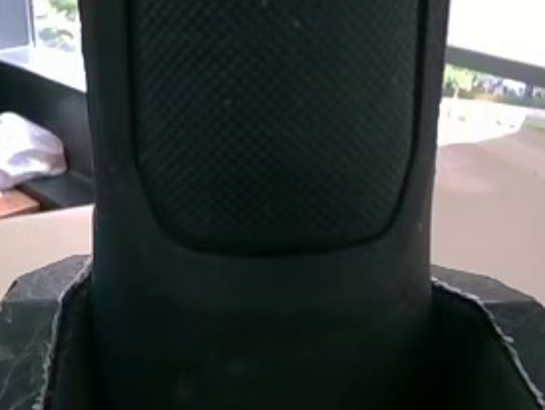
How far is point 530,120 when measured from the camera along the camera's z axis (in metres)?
1.077

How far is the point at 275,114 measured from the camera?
0.062 meters

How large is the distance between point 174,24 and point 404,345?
3.7 centimetres

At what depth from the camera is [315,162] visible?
0.064m

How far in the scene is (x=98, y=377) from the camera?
80 mm

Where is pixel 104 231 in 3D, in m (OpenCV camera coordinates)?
(-0.015, 0.002, 0.071)

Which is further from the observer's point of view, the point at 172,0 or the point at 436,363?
the point at 436,363

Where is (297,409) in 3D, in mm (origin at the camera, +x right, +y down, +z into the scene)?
(2, 18, 72)

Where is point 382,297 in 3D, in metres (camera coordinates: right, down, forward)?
(0.010, 0.008, 0.071)

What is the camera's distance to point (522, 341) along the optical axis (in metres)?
0.072

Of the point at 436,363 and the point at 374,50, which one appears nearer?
the point at 374,50

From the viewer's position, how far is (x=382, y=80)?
6.4 centimetres

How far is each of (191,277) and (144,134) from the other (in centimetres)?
1.3

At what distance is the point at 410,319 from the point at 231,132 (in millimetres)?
26

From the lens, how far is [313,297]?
6.8 cm

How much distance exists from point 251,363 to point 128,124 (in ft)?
0.077

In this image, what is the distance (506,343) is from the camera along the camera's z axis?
0.237 ft

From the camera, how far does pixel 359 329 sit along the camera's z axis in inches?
2.80

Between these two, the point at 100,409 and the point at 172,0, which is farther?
the point at 100,409

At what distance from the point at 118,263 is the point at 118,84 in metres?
0.017

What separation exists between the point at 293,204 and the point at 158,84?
1.4cm
